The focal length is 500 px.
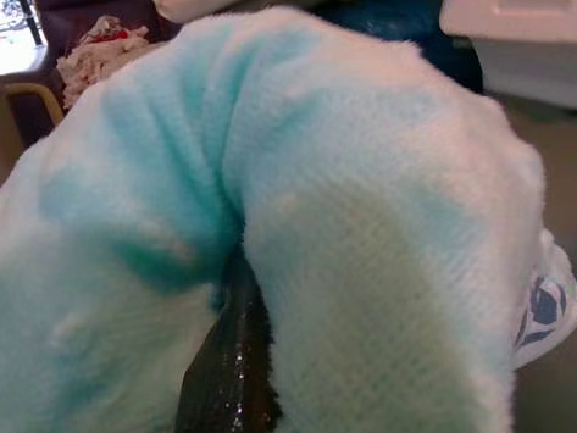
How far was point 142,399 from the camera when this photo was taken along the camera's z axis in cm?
8.4

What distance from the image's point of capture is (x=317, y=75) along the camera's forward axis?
7.3 centimetres

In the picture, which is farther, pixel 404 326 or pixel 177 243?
pixel 177 243

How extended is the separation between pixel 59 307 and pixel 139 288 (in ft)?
0.045

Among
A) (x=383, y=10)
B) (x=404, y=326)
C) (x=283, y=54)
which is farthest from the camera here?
(x=383, y=10)

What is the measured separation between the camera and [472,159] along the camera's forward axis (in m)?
0.063

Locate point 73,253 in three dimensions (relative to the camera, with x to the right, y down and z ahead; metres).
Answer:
(-0.037, 0.006, 0.084)

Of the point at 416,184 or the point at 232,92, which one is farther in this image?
the point at 232,92

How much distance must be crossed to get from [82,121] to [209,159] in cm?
3.1

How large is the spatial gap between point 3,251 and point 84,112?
3.1 cm

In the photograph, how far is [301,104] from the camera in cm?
7.0

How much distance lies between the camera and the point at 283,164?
0.068 m

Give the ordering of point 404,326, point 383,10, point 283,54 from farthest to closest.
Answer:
point 383,10
point 283,54
point 404,326

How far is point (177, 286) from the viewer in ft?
0.294

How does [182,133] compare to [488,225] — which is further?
[182,133]

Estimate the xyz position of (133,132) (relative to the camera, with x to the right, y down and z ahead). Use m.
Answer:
(-0.029, -0.016, 0.092)

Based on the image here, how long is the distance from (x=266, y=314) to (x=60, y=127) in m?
0.066

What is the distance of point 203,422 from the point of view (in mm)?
65

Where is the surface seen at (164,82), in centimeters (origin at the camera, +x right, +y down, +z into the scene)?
(-2.4, -2.5, 9.4)

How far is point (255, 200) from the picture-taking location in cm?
7.1

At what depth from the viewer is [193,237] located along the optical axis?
0.089 meters

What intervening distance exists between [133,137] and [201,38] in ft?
0.076

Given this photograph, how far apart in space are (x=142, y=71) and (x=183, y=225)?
0.033 meters
